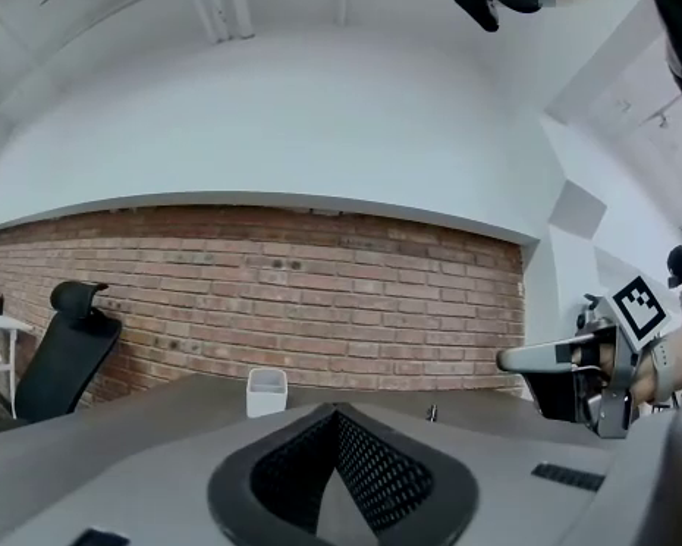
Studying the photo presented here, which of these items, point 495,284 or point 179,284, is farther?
point 495,284

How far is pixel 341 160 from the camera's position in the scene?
2.709ft

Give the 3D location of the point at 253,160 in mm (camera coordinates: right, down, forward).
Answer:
(-342, -449, 795)

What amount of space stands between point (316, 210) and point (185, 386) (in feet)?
2.631

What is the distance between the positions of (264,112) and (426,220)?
0.865 meters

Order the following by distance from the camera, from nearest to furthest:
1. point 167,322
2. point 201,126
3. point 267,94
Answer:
point 167,322 → point 201,126 → point 267,94

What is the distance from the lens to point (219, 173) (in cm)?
77.0

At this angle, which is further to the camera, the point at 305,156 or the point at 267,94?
the point at 267,94

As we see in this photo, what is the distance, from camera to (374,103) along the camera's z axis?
933 mm

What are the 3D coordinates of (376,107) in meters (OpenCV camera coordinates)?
(0.171, -0.785, 0.925)

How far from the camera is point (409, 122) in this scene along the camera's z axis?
91.9cm

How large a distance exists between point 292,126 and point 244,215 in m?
0.433

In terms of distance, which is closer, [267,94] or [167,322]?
[167,322]

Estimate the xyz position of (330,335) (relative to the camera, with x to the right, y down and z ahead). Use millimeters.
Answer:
(-37, 231, 796)

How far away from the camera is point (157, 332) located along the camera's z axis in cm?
72.5

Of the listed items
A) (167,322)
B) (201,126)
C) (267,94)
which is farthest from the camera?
(267,94)

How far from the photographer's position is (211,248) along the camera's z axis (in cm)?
83.3

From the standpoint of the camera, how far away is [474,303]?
34.85 inches

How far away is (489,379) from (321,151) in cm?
118.8

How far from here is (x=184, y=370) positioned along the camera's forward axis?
27.60 inches

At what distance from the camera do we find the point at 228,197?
79.3cm

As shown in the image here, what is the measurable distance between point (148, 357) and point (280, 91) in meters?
1.356

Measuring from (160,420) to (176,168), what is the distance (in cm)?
93.6
